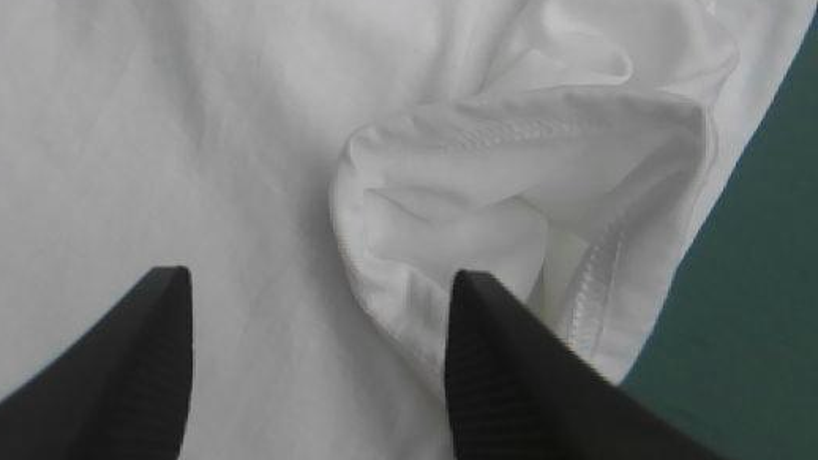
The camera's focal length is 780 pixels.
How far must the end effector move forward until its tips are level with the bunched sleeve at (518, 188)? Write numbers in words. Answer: Ten centimetres.
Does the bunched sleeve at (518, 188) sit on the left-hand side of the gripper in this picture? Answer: No.
